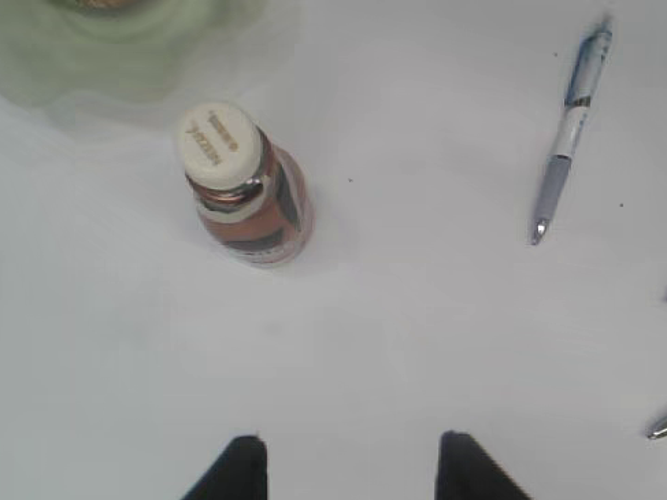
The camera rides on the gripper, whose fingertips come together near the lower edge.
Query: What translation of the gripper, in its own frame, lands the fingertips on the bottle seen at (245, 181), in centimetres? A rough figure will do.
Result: In the end effector's own frame, reaching the bottle seen at (245, 181) takes a move of 4 centimetres to the left, 2 centimetres up and 17 centimetres forward.
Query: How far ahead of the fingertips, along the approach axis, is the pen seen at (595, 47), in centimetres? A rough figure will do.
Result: Counting only the direction the gripper points, the pen seen at (595, 47) is ahead of the jaw tips by 34 centimetres.
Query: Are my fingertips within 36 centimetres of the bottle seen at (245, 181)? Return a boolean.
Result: True
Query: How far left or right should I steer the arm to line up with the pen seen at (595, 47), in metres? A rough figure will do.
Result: The left-right offset of the pen seen at (595, 47) with respect to the end effector is 0.15 metres to the right.
